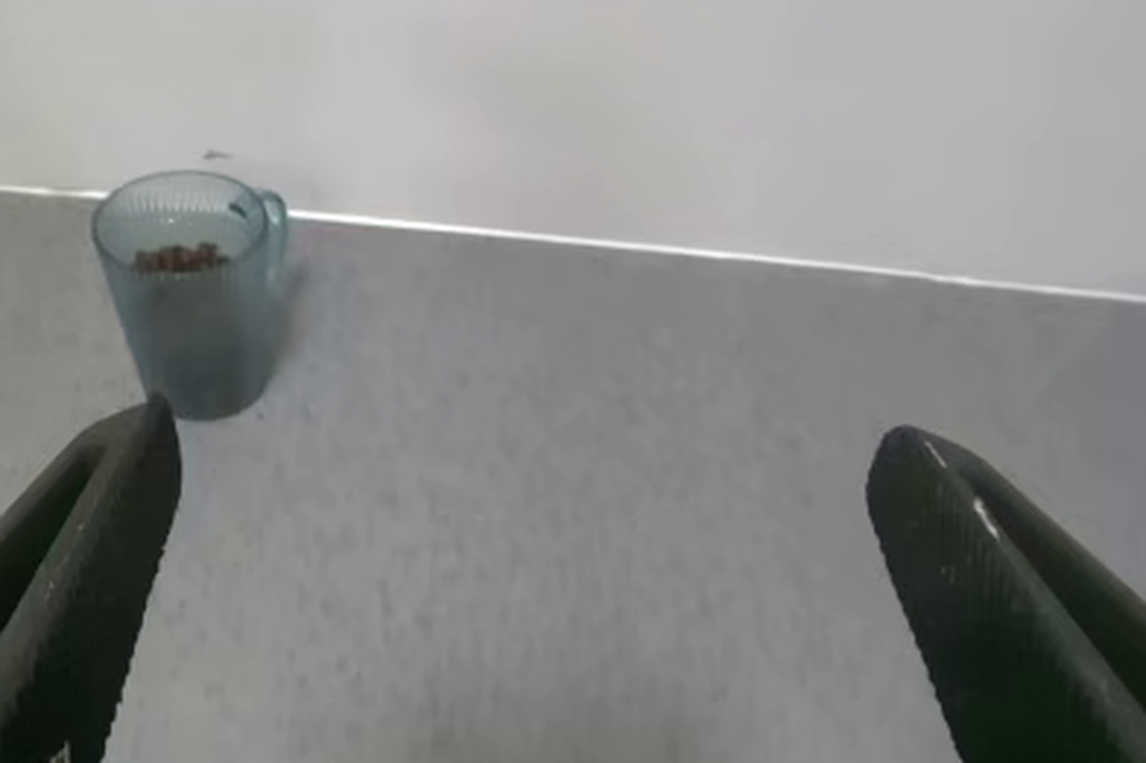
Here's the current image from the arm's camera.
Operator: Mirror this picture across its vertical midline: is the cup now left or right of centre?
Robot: Right.
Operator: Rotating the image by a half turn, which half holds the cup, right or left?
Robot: Right.
